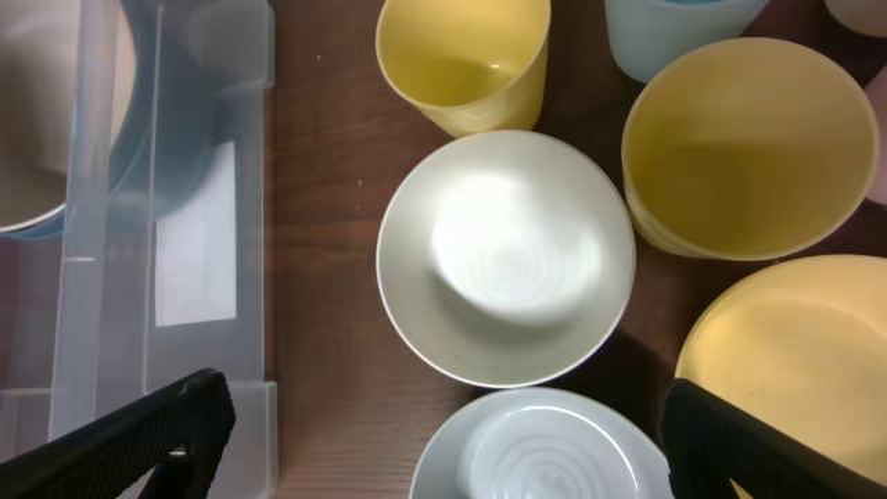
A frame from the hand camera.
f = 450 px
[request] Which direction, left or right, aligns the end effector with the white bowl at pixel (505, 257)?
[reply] Right, that's it.
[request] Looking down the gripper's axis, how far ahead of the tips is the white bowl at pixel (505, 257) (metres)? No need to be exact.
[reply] 0.15 metres more.
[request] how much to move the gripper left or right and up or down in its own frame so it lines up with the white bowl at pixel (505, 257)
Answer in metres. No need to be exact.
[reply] The gripper should go 0.04 metres to the right and 0.04 metres down.
